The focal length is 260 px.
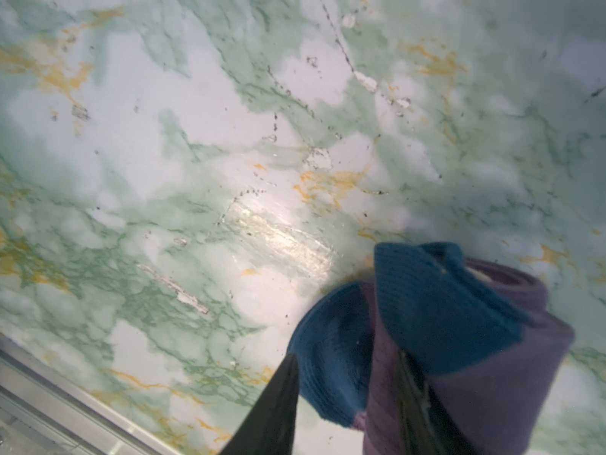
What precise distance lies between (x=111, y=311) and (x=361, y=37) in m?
0.193

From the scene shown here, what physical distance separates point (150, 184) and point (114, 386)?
0.131m

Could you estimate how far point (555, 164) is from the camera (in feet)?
0.280

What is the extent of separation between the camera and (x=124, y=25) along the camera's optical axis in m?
0.127

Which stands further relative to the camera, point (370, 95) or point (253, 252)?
point (253, 252)

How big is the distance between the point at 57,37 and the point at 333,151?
13.9 cm

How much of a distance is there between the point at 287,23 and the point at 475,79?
79mm

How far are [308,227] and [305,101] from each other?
0.173 ft

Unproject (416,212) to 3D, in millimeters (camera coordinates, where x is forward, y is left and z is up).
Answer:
(106, -51, 6)

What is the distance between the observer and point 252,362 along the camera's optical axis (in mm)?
152

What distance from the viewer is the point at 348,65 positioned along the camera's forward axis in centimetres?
10.1

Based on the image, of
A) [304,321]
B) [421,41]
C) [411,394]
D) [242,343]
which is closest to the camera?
[411,394]

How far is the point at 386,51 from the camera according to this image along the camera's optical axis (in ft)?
0.313

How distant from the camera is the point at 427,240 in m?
0.108

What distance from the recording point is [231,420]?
0.168 meters

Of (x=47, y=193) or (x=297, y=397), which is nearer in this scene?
(x=297, y=397)

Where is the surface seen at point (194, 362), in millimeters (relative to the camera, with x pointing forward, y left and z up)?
(164, 61, -74)

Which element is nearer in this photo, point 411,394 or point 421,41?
point 411,394

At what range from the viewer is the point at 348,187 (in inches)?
4.44

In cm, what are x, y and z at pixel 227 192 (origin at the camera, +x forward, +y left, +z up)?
(13.1, 3.5, 1.6)

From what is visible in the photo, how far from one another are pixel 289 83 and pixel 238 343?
130mm

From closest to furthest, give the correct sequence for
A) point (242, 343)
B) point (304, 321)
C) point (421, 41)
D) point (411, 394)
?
point (411, 394) < point (421, 41) < point (304, 321) < point (242, 343)

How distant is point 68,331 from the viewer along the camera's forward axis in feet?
0.612
